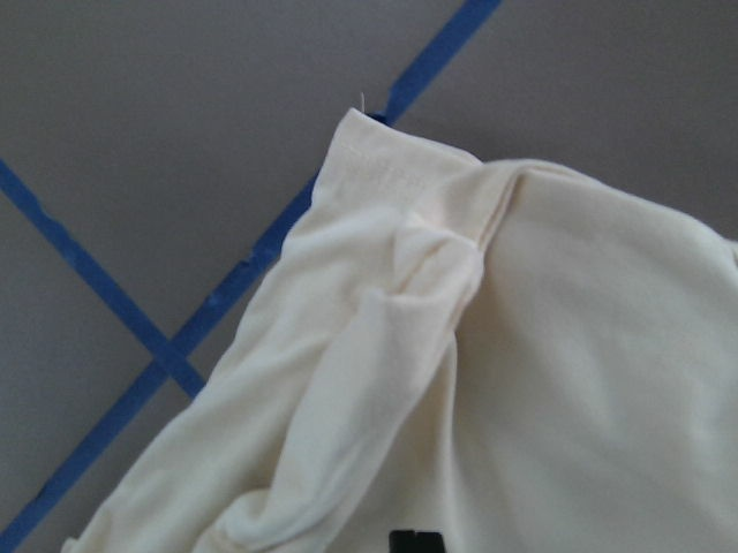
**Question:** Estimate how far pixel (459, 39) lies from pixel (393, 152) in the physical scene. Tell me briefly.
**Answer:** Estimated: 1.8 in.

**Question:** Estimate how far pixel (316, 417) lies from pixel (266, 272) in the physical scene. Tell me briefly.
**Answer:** Estimated: 2.5 in.

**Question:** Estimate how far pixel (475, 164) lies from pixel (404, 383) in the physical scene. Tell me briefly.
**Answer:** Estimated: 3.0 in.

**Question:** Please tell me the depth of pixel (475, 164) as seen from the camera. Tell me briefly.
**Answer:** 7.1 in, roughly.

